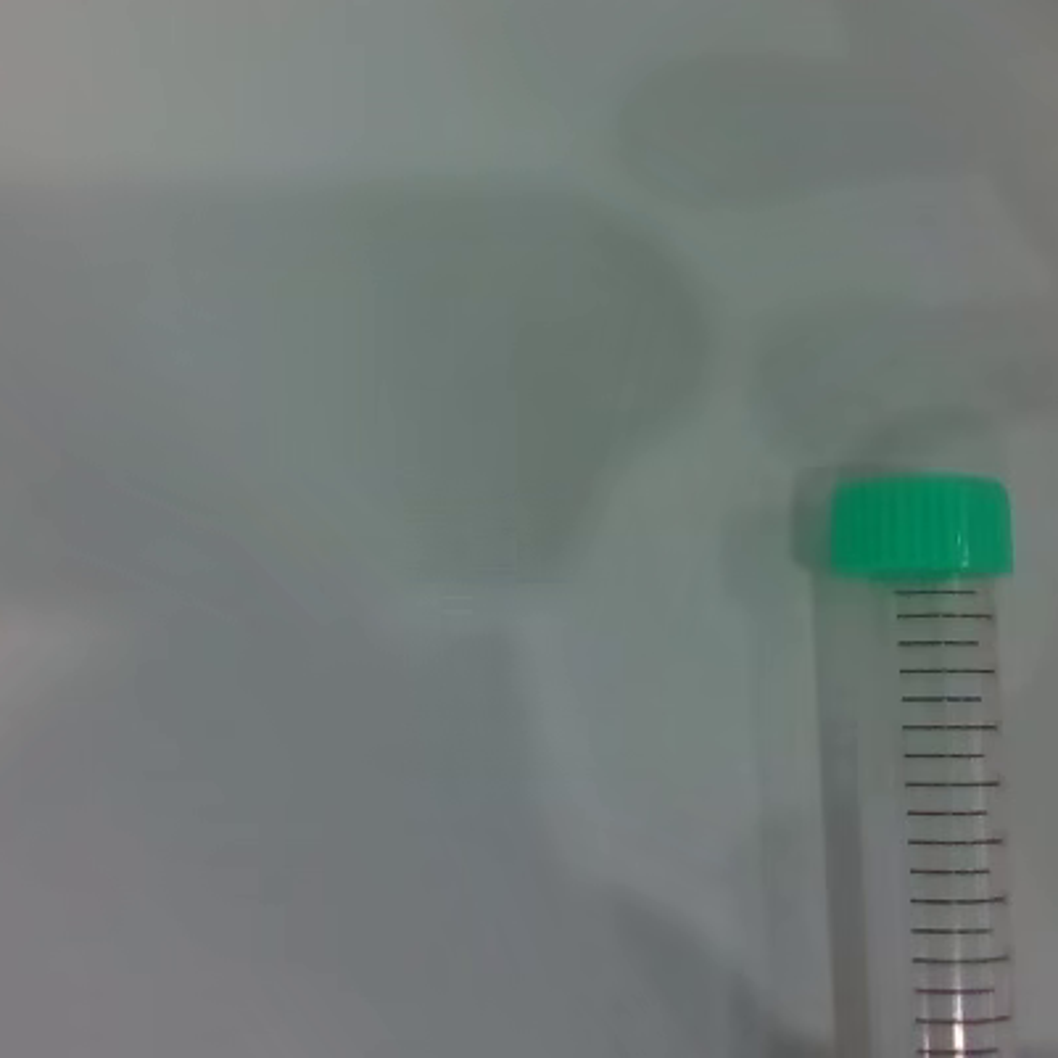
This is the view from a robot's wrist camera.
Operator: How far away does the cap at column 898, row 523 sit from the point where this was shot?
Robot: 201 millimeters
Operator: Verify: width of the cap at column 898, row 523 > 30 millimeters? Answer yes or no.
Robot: No
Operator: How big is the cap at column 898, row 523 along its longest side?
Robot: 22 millimeters
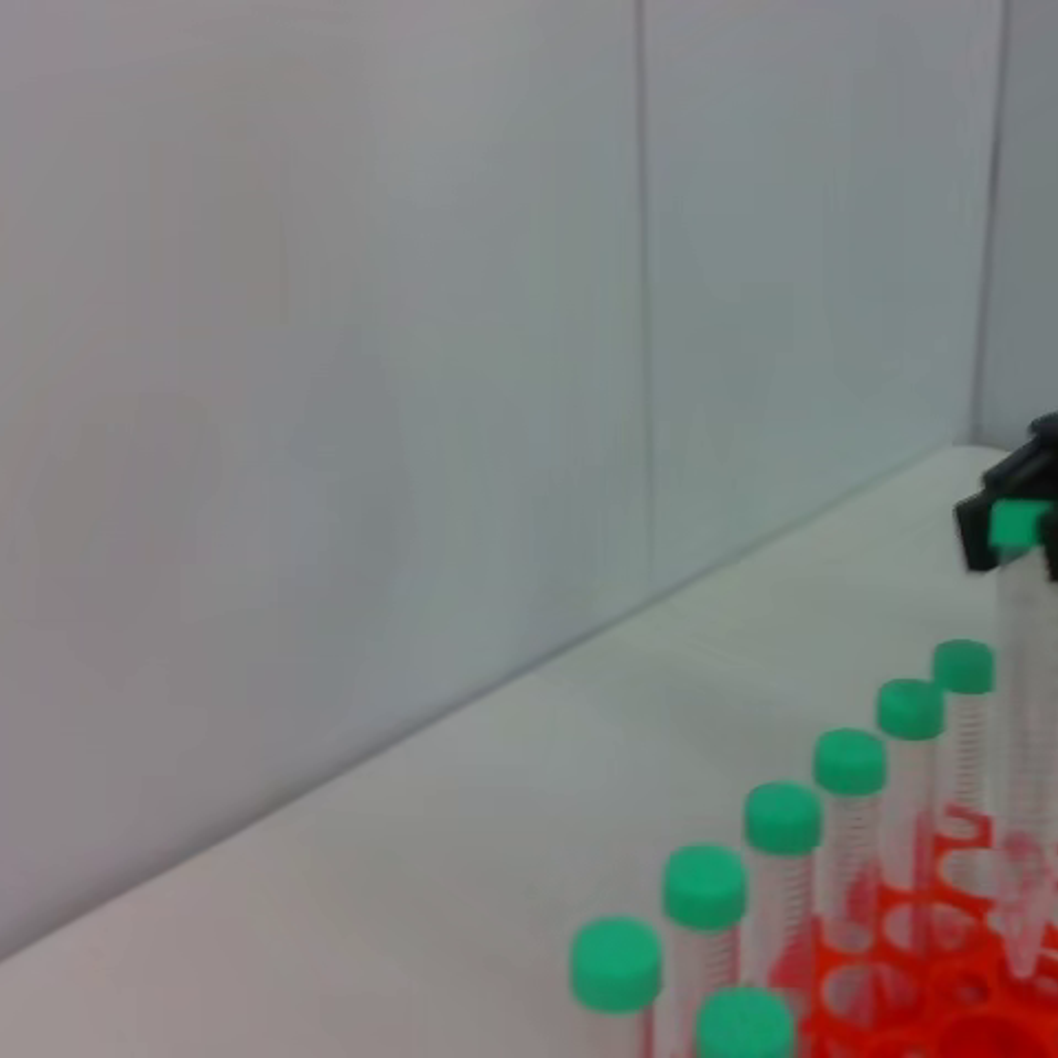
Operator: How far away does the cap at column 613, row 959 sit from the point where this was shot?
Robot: 303 millimeters
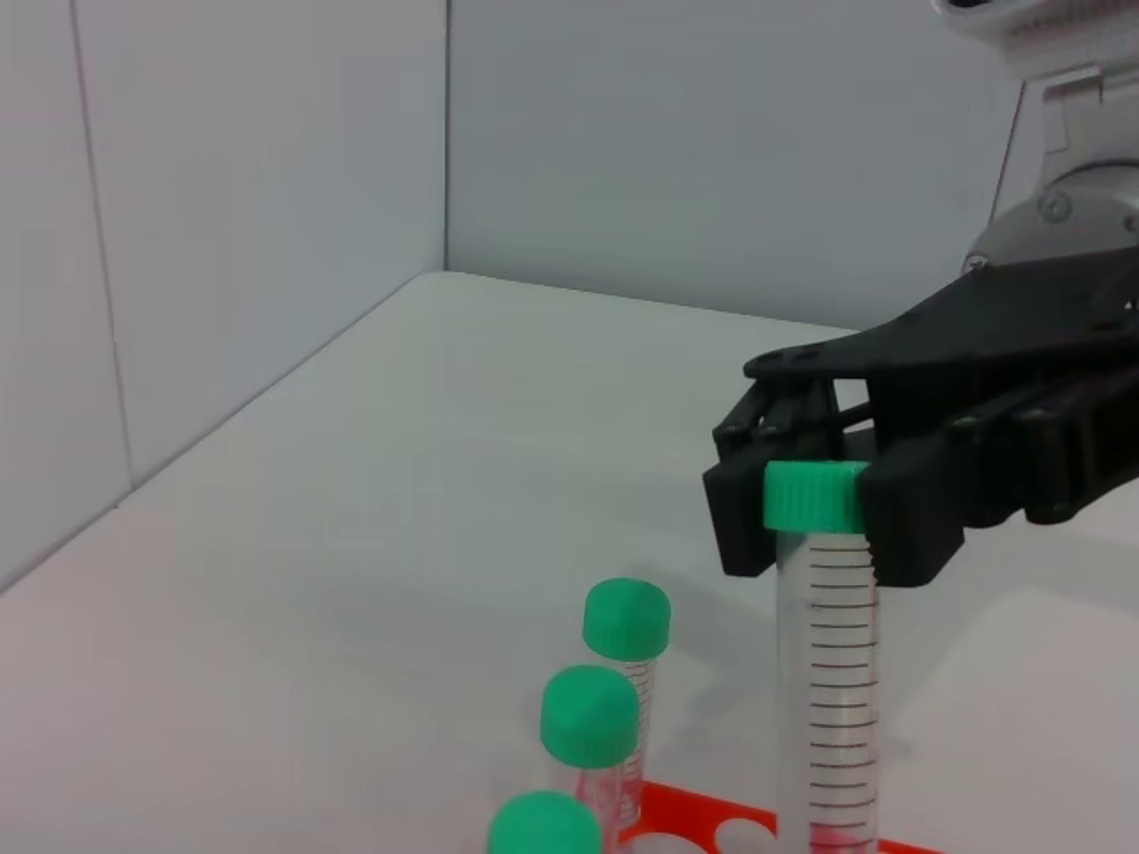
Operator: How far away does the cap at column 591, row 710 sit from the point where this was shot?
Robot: 227 millimeters
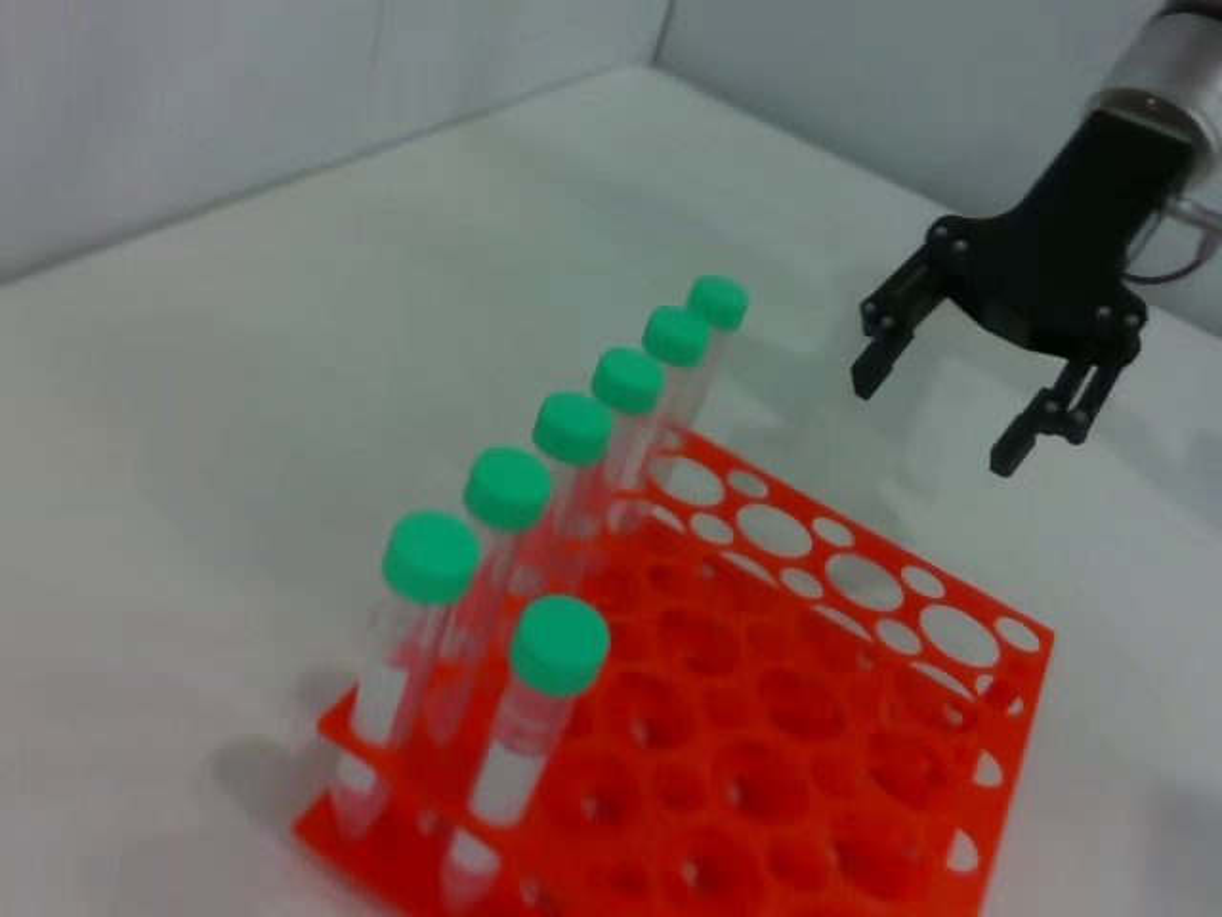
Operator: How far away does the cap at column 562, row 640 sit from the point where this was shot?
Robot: 255 millimeters
